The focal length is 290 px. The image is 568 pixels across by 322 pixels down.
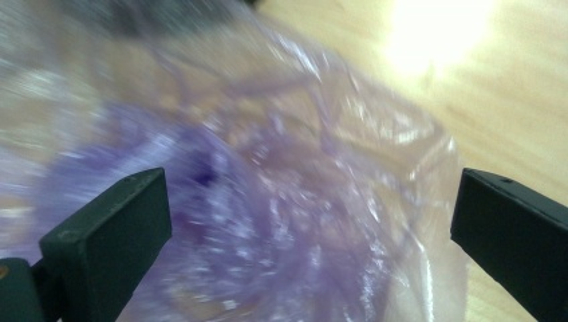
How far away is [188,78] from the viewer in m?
0.200

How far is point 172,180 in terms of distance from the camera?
0.168 m

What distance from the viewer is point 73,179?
163mm

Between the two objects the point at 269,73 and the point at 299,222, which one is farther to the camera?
the point at 269,73

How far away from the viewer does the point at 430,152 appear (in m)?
0.195

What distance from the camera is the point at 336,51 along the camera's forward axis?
0.226m

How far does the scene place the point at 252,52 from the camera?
0.709 ft

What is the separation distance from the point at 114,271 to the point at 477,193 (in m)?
0.093

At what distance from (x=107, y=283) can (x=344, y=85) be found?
0.190 meters

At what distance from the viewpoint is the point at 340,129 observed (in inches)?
7.70

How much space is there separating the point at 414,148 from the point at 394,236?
2.51 inches

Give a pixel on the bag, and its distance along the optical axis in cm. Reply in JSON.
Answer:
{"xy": [268, 201], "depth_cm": 16.8}

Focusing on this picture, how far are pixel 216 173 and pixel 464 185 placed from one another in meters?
0.127

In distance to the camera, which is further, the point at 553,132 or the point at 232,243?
the point at 553,132

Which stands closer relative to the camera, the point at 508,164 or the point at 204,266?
the point at 204,266

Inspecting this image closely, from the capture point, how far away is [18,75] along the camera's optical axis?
18.6 centimetres

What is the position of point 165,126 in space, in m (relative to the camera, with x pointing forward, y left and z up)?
(0.182, 0.074, 0.021)

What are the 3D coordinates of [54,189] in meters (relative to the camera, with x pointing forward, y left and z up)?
(0.159, 0.126, -0.016)
